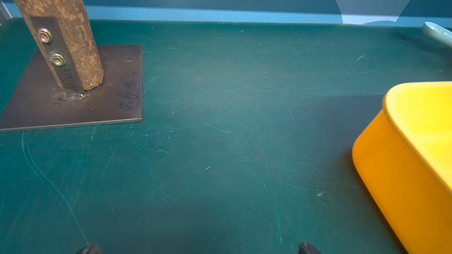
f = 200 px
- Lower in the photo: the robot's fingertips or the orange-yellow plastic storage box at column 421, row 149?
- the robot's fingertips
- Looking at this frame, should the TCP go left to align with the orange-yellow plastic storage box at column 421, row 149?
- no
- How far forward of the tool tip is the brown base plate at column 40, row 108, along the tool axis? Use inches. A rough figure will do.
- 5 in
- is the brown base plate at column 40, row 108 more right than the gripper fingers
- no
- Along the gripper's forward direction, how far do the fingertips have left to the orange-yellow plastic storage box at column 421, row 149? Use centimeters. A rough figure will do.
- 5 cm
